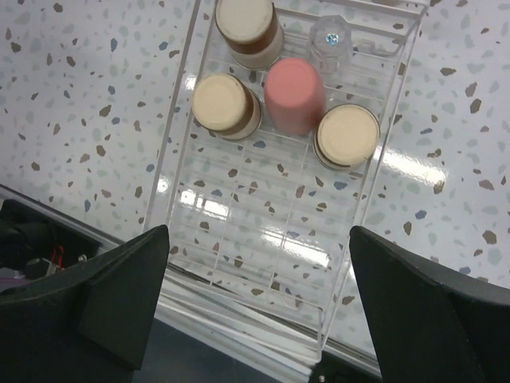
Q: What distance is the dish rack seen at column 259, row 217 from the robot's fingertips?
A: around 340 mm
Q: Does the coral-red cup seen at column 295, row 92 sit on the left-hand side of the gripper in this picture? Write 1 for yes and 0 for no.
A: 0
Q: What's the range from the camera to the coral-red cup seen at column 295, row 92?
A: around 317 mm
